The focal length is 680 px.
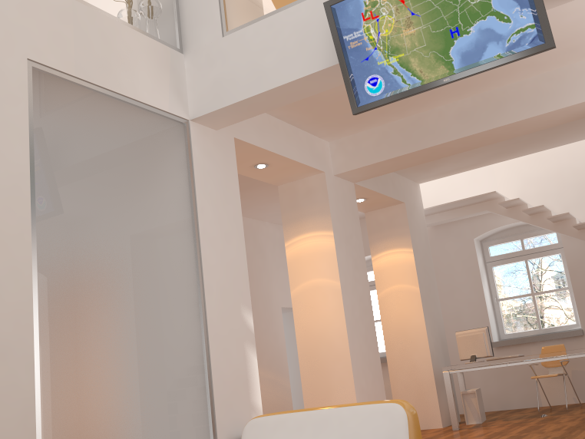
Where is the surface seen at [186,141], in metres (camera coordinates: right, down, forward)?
(-0.86, -0.64, 5.57)

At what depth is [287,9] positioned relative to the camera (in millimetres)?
5241

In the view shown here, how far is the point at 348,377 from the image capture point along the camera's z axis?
23.1ft

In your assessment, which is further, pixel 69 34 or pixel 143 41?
pixel 143 41

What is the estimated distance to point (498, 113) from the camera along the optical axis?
6739mm

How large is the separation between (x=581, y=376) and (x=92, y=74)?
26.3 feet

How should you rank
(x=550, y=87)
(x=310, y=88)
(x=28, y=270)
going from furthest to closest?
(x=550, y=87) → (x=310, y=88) → (x=28, y=270)

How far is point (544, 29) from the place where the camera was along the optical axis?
4041 millimetres

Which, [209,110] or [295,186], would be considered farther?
[295,186]

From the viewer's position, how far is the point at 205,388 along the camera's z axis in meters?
5.10

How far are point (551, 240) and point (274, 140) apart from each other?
7.32 meters

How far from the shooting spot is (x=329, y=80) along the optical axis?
17.0 ft

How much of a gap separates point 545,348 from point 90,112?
24.2 ft

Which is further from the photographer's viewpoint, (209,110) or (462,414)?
(462,414)

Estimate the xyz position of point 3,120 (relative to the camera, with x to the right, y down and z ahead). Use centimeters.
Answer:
(-172, -59, 409)

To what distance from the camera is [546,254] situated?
34.2ft

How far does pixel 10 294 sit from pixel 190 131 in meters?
2.21

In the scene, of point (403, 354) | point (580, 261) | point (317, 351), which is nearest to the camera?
point (317, 351)

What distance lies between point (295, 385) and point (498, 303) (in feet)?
12.1

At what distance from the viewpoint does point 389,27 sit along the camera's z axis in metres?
4.52

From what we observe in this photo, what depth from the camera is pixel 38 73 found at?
4417 millimetres

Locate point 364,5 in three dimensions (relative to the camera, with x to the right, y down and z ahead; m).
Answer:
(0.49, -1.46, 4.59)

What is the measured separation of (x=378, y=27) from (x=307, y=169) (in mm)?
2932
